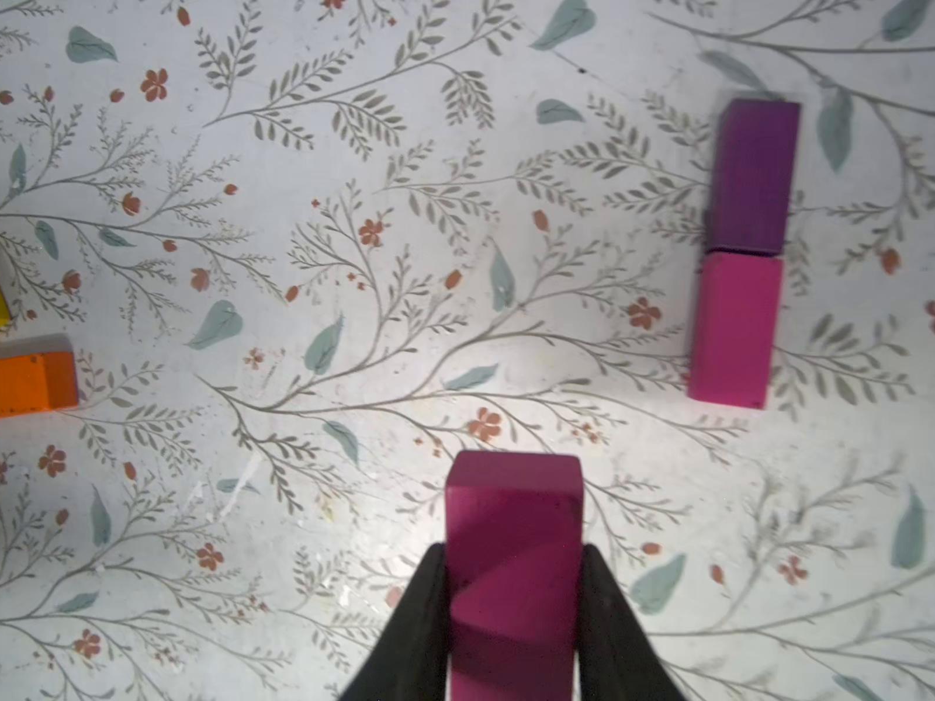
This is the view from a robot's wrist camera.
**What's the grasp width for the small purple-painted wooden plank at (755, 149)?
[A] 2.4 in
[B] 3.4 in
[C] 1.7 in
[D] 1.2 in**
[D] 1.2 in

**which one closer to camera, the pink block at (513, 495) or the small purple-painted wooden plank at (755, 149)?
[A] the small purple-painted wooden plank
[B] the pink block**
[B] the pink block

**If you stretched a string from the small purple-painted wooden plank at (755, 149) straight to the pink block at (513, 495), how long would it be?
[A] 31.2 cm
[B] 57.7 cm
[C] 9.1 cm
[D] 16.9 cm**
[D] 16.9 cm

